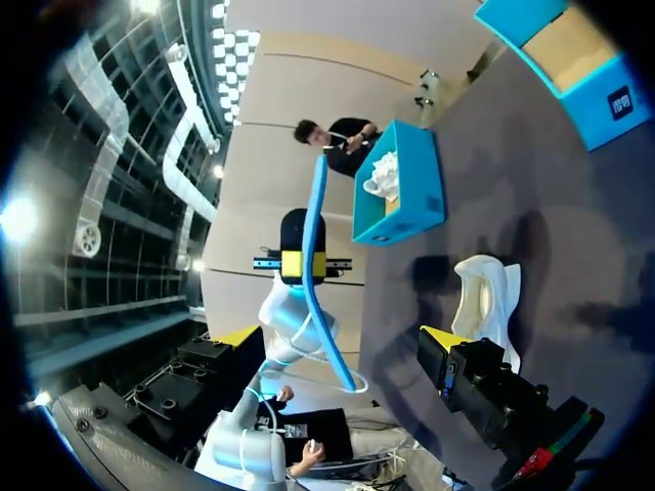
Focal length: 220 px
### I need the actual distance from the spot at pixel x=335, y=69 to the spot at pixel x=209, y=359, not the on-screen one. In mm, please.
Around 2436 millimetres, point to point.

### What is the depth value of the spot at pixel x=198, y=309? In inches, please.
Estimated at 191.6 inches.

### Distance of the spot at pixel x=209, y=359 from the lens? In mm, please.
63 millimetres, roughly.

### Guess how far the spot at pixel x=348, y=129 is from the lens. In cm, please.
The depth is 155.8 centimetres.

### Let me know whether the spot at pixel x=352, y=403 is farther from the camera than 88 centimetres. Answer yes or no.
yes

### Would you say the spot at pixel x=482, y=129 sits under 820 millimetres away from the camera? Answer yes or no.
yes

